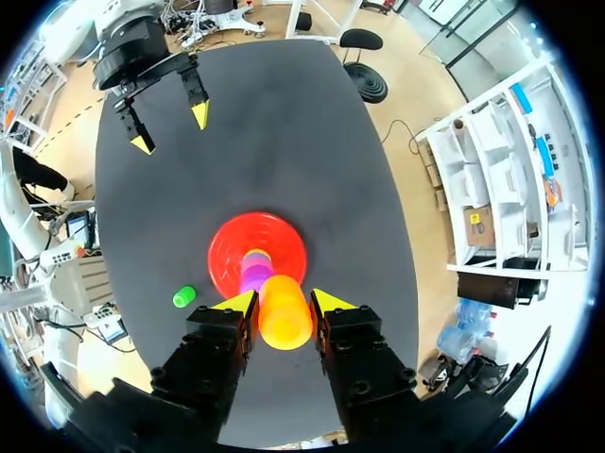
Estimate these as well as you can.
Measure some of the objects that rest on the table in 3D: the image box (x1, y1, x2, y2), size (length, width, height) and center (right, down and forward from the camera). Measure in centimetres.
green cup: [173, 286, 197, 309], [3.0, 2.6, 5.4], [-19.6, 12.2, 28.6] cm

